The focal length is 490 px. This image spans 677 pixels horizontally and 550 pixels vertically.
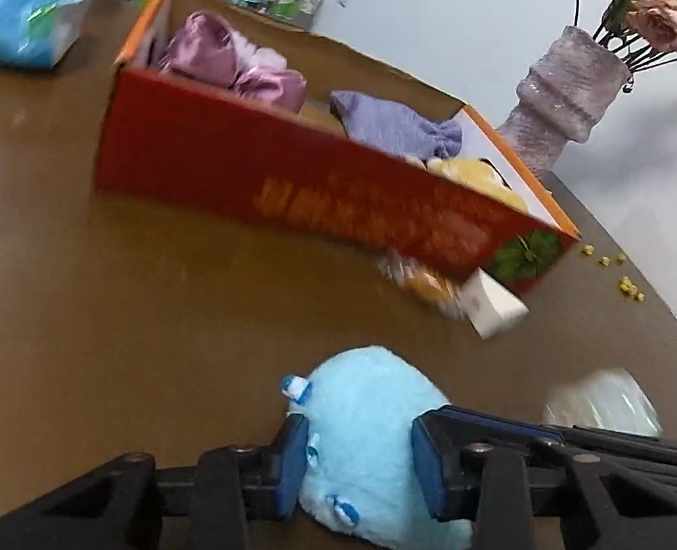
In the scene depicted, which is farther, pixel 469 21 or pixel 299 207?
pixel 469 21

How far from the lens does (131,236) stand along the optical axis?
219mm

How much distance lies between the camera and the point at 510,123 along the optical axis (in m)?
0.699

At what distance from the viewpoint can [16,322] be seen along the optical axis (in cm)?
15.6

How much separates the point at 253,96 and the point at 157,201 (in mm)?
120

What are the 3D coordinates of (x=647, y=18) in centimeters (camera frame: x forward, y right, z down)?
(42.5, 34.7, -30.3)

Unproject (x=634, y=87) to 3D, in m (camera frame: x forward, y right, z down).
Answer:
(0.746, 0.543, -0.360)

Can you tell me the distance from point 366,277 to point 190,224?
0.106 m

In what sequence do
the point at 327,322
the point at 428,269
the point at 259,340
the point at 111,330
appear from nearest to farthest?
the point at 111,330
the point at 259,340
the point at 327,322
the point at 428,269

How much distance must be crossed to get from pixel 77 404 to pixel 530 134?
0.694m

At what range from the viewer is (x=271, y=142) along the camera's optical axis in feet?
0.764

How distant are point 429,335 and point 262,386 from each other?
0.385 feet

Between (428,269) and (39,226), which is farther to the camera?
(428,269)

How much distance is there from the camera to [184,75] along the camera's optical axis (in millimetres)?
290

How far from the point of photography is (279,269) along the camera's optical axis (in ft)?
0.840

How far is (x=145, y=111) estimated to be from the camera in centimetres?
20.6

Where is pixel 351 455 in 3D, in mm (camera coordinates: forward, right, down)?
(134, 3, 51)

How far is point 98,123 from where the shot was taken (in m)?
0.271

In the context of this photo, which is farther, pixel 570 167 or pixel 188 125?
pixel 570 167

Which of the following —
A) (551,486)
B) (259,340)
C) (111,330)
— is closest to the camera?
(551,486)

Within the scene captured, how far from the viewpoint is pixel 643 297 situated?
609 millimetres

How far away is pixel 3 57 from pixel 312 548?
34.8 centimetres

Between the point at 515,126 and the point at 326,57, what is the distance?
38.4cm
